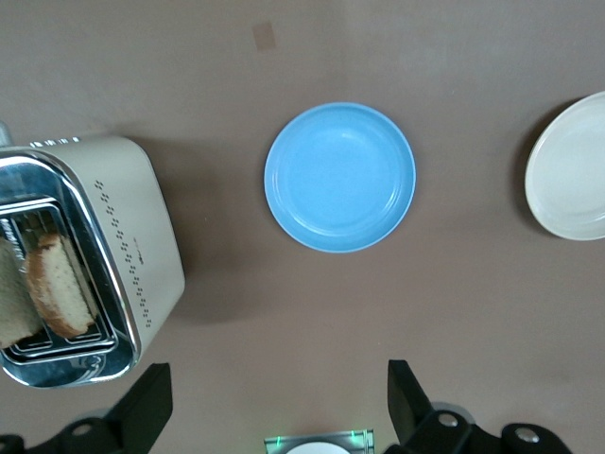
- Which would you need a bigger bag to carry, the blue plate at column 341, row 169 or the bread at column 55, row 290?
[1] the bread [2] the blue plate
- [2] the blue plate
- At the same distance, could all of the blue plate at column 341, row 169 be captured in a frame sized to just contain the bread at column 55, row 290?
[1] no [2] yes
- [1] no
